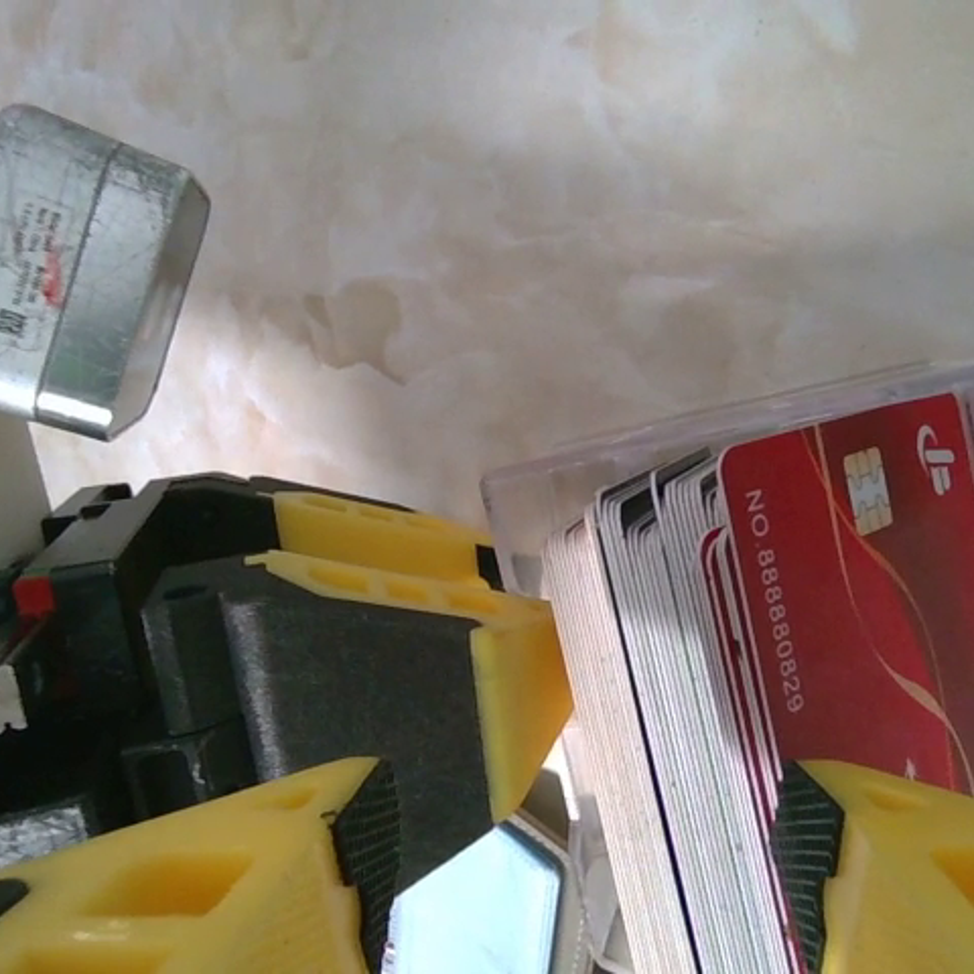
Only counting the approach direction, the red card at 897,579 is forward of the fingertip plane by 0.9 in.
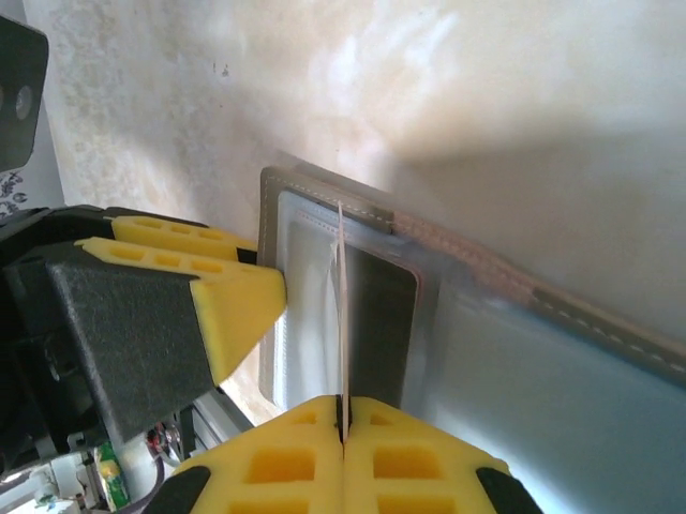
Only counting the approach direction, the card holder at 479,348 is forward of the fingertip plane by 0.6 in.
